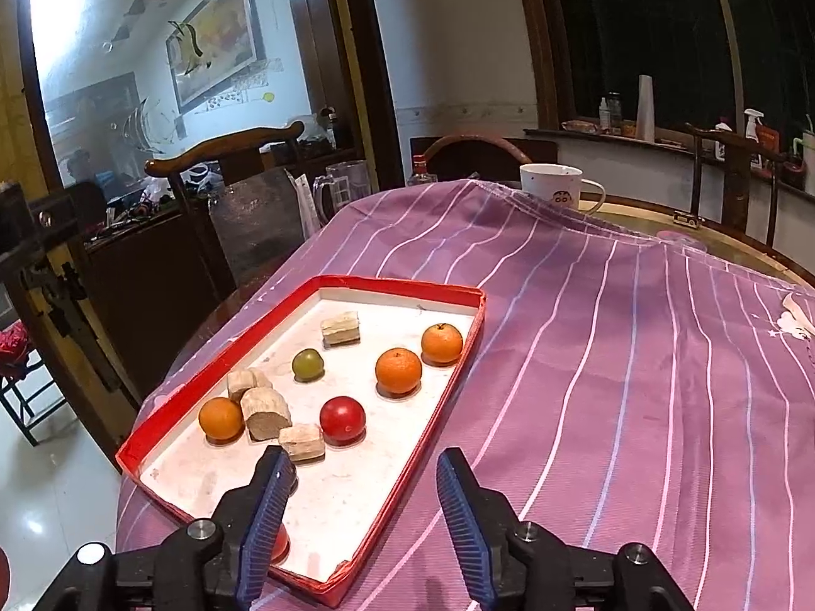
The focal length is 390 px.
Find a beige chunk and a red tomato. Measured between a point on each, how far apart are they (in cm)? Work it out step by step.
Beige chunk: pixel (264, 408), depth ~ 26.6 cm
Red tomato: pixel (343, 420), depth ~ 25.5 cm
Gap across the image ~ 5.7 cm
Depth gap = 26.6 - 25.5 = 1.1 cm
Straight-line distance = sqrt(gap across the image**2 + depth gap**2) = sqrt(5.7**2 + 1.1**2) = 5.8 cm
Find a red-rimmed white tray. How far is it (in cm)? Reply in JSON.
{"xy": [340, 508], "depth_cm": 22.4}
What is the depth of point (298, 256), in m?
0.53
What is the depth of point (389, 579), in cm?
18.1
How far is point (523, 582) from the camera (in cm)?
6.2
